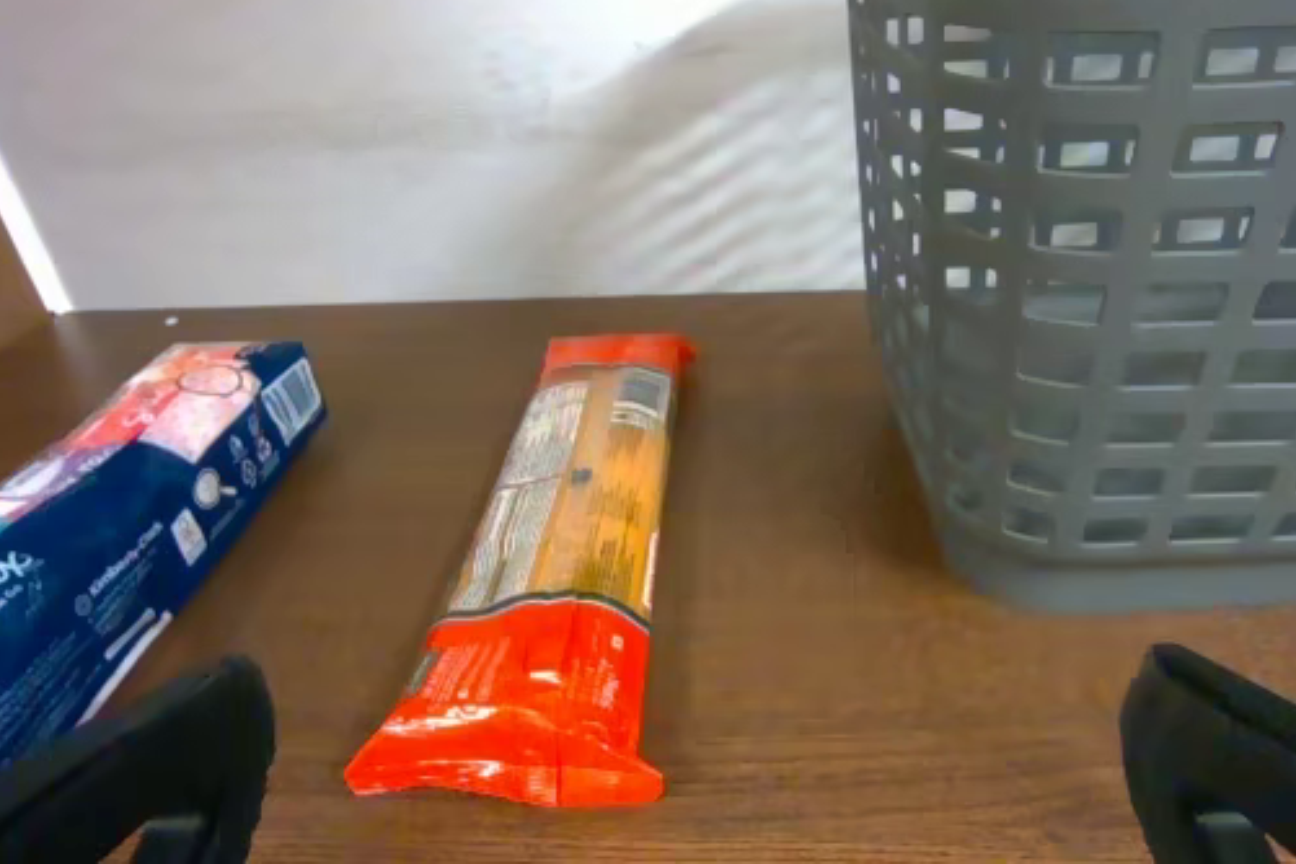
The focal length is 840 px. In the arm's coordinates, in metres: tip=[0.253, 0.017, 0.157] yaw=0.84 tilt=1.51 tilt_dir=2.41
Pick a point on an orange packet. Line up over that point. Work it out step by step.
Orange packet: pixel (513, 725)
Where the gripper would land: below the picture
Error right in the picture ≈ -0.068 m
Error up in the picture ≈ 0.111 m
Picture right, in the arm's axes = (cos(yaw), sin(yaw)) = (cos(0.84), sin(0.84)) = (0.667, 0.745)
Picture up, in the arm's axes = (-sin(yaw), cos(yaw)) = (-0.745, 0.667)
Move = error right · picture right + error up · picture up = -0.068 · (0.667, 0.745) + 0.111 · (-0.745, 0.667) = (-0.128, 0.023) m
Goal = tip + move = (0.253, 0.017) + (-0.128, 0.023) = (0.125, 0.040) m
Length of the move = √((-0.128)² + 0.023²) = 0.130 m
Already lined up (within 0.02 m)? 0.130 ≥ 0.02, so no
